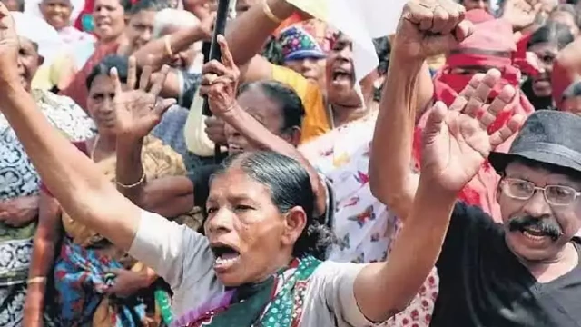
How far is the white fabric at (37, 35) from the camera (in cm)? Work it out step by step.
Edge pixels: (9, 11), (53, 55)
Actual size: about 31.1 cm
Size in the image = sqrt((53 - 9)^2 + (55 - 11)^2) = 62 px
Focal length: about 1140 px
Depth = focal length * actual size / size in the image = 1140 * 31.1 / 62 = 571.8 cm
